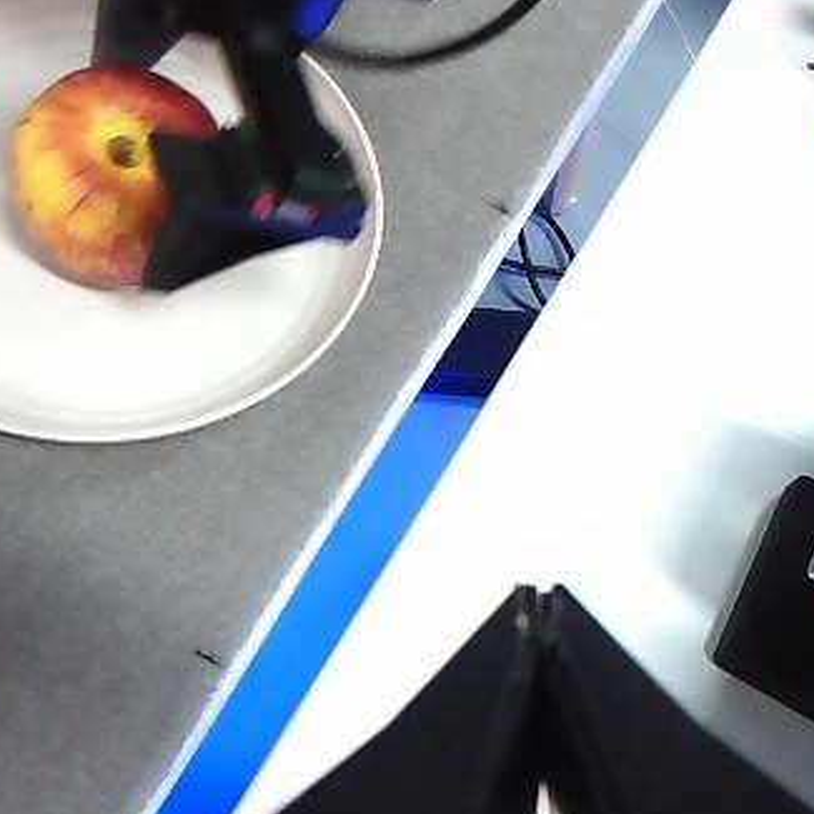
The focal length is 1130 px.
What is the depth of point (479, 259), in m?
0.47
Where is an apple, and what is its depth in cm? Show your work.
Position in the image: (88, 189)
Edge pixels: (49, 261), (144, 71)
Span in pixels = √((144 - 49)² + (261 - 71)²) = 212 px
True span ≈ 7.5 cm
Distance from the camera = focal length · true span / span in pixels = 1130 · 7.5 / 212 = 40.0 cm
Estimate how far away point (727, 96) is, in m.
0.54
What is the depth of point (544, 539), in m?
0.42
